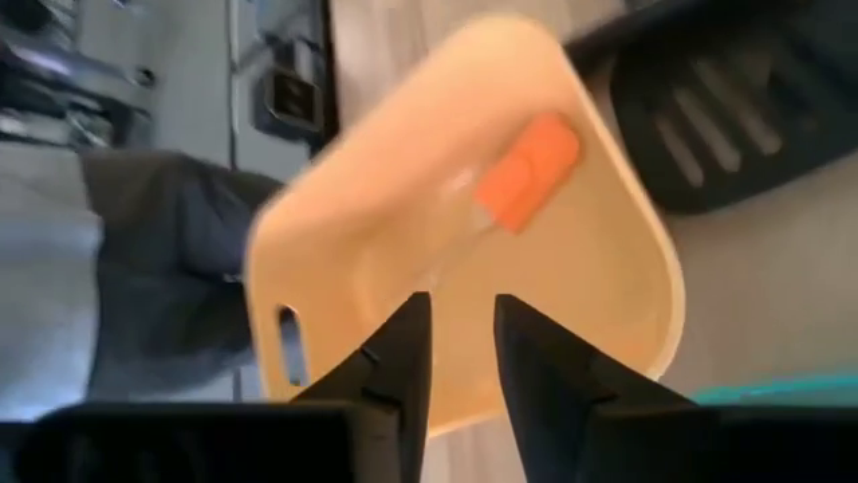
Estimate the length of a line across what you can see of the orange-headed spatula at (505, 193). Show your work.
True span ~ 12.8 cm
Edge pixels: (413, 279), (573, 131)
Span in the image = sqrt((573 - 413)**2 + (279 - 131)**2) = 218 px
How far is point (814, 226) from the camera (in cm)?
16.0
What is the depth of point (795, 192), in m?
0.164
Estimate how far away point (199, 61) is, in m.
2.495
